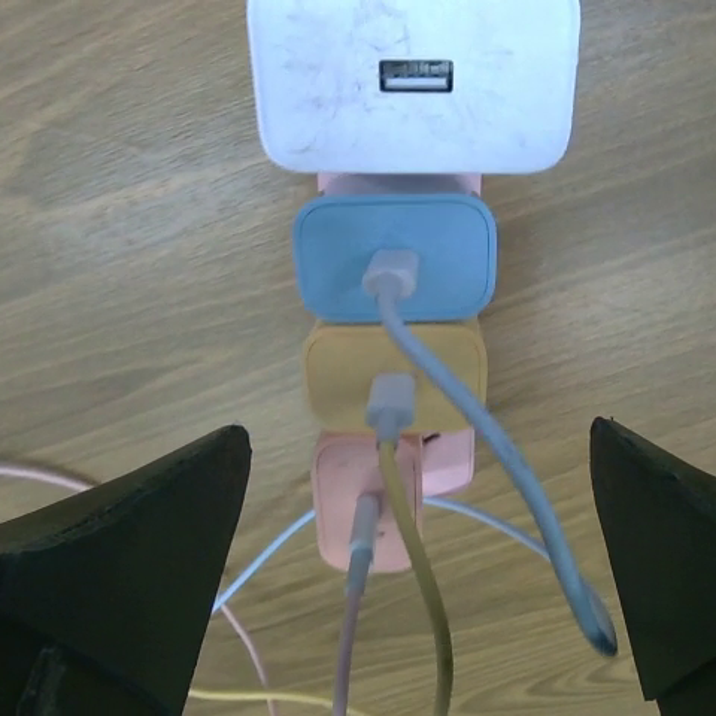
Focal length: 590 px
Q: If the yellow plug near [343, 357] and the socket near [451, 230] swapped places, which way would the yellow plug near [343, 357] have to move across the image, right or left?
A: right
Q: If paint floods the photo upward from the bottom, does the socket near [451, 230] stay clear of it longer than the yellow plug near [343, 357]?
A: yes
